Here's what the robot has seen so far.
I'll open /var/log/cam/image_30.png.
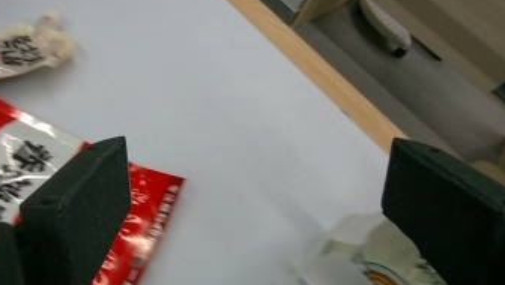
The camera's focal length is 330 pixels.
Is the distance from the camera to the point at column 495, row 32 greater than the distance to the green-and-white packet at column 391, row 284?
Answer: yes
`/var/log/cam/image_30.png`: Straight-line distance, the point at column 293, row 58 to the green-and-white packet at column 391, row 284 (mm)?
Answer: 333 mm
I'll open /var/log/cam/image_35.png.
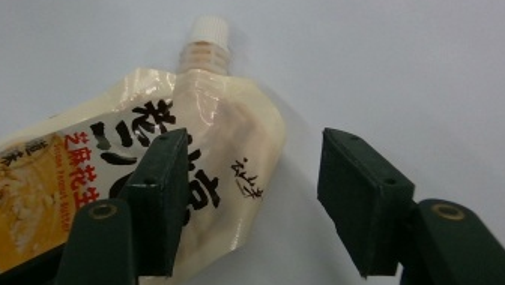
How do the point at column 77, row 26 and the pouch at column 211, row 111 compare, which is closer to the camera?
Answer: the pouch at column 211, row 111
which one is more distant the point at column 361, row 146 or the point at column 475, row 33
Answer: the point at column 475, row 33
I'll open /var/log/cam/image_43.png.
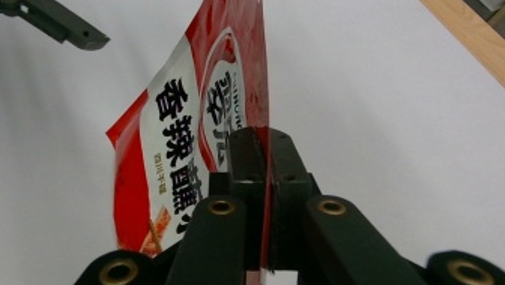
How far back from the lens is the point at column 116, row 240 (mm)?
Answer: 238 mm
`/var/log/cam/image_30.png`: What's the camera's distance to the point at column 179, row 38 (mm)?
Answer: 403 mm
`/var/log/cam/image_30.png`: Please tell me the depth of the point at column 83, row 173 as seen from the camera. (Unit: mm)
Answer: 70 mm
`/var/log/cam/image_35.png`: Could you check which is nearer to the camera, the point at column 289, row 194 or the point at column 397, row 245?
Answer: the point at column 397, row 245
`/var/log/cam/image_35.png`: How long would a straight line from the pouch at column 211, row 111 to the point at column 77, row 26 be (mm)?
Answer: 91 mm
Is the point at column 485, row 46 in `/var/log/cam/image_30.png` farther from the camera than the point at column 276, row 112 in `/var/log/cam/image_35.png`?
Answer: yes
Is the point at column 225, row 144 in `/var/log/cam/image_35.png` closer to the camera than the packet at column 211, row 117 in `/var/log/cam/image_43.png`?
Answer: yes
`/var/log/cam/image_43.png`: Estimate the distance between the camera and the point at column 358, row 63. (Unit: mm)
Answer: 348 mm
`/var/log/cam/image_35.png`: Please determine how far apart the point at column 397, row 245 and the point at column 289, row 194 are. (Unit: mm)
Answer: 60 mm
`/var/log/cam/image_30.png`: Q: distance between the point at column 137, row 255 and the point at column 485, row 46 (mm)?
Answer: 1378 mm
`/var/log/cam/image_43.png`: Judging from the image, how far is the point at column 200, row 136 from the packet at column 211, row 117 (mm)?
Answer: 15 mm
